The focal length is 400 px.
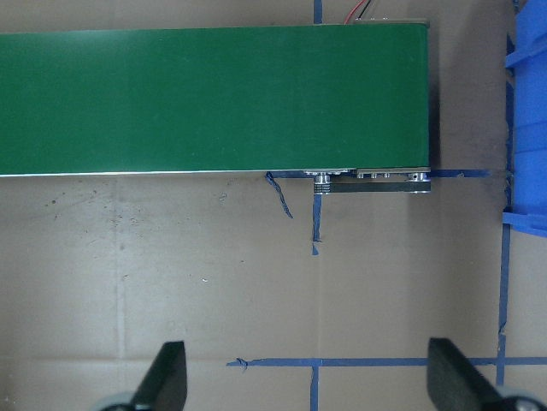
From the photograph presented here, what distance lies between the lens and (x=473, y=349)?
1.658 feet

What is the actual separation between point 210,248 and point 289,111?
19.7 cm

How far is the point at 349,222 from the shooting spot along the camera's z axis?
1.630 ft

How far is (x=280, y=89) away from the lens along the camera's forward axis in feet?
1.381

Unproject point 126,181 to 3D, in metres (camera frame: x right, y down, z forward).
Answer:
(-0.186, -0.029, 0.495)

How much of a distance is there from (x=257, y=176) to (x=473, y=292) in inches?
12.17

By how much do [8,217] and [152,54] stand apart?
280mm

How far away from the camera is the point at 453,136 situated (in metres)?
0.491

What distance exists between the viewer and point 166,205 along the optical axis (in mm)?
496

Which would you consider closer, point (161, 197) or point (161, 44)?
point (161, 44)

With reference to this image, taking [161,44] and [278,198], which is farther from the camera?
[278,198]

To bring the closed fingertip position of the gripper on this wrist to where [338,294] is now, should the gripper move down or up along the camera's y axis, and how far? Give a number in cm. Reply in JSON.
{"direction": "down", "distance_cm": 5.4}

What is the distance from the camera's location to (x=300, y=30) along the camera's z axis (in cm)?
41.7

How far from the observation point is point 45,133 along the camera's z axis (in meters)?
0.422

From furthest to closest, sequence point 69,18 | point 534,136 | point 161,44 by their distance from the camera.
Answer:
point 69,18, point 534,136, point 161,44

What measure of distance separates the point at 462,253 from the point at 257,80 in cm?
32.8

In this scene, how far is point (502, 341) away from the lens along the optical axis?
1.657ft

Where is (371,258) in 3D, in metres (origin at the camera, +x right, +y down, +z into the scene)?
(0.121, 0.066, 0.499)

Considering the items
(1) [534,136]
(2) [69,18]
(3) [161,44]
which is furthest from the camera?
(2) [69,18]

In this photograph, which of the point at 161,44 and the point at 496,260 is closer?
the point at 161,44

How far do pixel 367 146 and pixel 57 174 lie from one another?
33.1 cm

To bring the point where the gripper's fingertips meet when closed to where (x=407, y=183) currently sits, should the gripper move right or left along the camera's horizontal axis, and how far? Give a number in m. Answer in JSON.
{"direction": "right", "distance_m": 0.129}

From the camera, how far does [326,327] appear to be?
1.654 ft

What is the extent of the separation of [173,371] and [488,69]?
0.513 meters

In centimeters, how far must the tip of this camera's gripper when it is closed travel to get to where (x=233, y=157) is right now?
28.9

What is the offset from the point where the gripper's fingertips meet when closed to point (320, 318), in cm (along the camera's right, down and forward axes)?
(4.6, 8.6, 34.3)

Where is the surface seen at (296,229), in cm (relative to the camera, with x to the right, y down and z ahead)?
(2.6, 2.9, 49.7)
